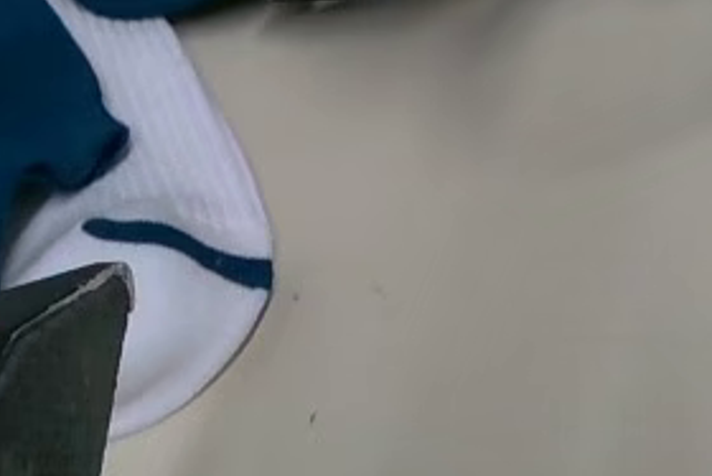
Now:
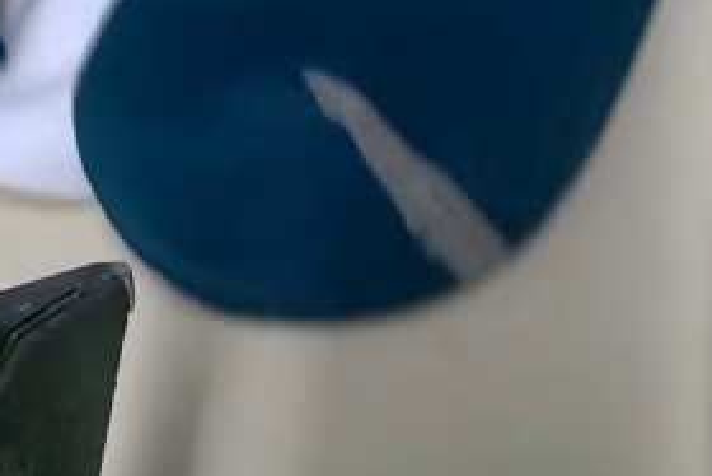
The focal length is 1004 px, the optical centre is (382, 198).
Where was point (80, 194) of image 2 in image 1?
hidden
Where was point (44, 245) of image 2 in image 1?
out of view
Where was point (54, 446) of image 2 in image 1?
on the gripper
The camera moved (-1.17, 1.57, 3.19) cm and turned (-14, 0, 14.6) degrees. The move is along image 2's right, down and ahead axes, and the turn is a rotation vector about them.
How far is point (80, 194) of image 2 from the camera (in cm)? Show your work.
Same point in image 1: hidden, so can't triangulate
Depth ≈ 16.9 cm
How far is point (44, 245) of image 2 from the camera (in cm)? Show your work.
Same point in image 1: out of view, so can't triangulate
Depth ≈ 16.9 cm
